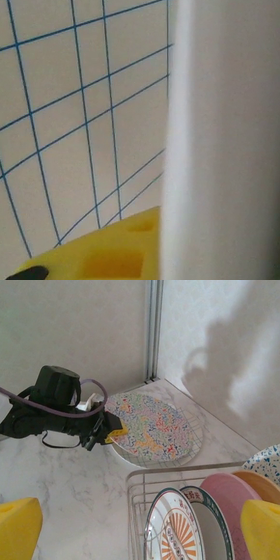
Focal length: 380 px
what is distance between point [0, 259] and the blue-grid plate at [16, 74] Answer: 4.8 centimeters
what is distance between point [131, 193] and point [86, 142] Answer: 4.3 centimeters
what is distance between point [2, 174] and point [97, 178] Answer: 4.3 centimeters
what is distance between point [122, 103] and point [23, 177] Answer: 4.4 centimeters
